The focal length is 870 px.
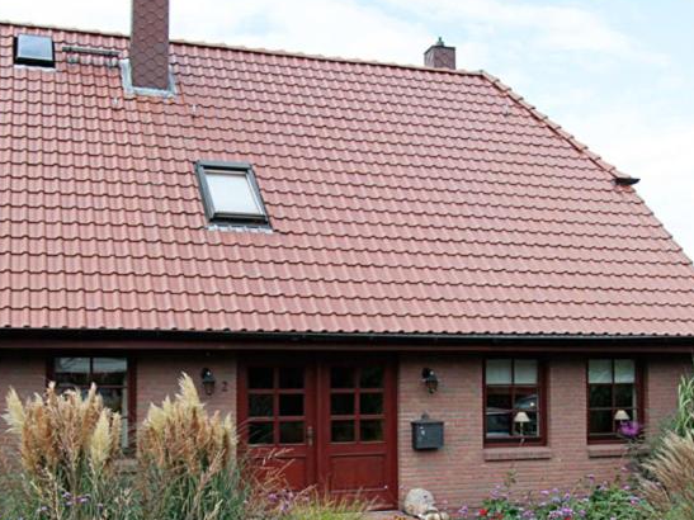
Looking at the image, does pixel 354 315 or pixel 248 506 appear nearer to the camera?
pixel 248 506

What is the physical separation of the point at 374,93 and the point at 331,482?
703 centimetres

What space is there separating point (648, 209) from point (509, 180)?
7.70ft

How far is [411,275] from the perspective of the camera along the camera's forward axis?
11379mm

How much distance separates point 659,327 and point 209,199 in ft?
20.4

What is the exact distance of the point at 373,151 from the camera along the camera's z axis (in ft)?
44.1

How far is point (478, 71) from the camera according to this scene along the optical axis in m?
16.6

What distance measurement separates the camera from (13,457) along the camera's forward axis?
7.46 m

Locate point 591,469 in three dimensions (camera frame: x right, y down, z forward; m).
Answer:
(3.26, 2.82, 11.81)

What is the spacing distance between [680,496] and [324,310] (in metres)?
4.95

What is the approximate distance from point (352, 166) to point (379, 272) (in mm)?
2315

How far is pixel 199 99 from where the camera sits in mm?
13090

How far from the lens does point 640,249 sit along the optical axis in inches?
527

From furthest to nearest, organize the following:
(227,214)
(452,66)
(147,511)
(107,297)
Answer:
1. (452,66)
2. (227,214)
3. (107,297)
4. (147,511)

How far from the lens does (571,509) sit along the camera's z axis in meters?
8.31

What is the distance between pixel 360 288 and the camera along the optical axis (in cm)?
1090

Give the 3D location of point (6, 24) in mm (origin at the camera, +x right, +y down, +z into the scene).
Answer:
(-5374, -3726, 13504)

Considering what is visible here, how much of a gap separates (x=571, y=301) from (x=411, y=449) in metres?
3.00

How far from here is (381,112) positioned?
1443cm

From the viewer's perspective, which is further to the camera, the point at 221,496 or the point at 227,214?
the point at 227,214

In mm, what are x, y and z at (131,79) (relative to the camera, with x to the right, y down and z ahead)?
(-3253, -2724, 12995)

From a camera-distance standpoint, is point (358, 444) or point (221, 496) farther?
point (358, 444)

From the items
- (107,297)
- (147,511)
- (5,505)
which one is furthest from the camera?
(107,297)
